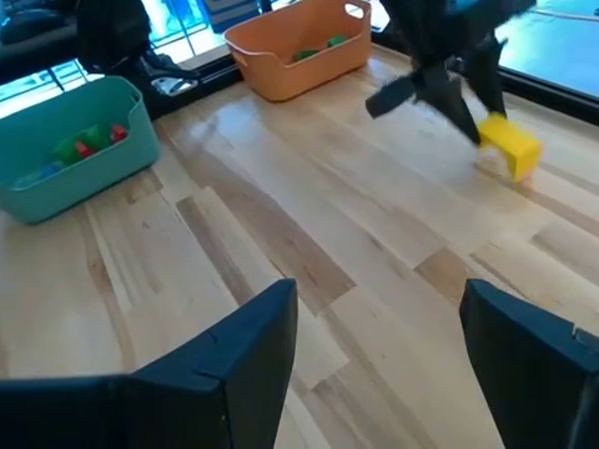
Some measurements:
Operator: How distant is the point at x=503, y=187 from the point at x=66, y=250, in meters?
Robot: 0.454 m
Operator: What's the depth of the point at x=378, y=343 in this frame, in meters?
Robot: 0.295 m
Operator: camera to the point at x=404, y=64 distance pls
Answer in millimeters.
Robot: 592 mm
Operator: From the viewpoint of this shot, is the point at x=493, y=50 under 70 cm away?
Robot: yes
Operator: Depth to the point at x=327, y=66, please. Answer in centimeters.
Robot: 57.7 cm
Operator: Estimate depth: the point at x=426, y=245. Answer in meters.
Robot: 0.347 m
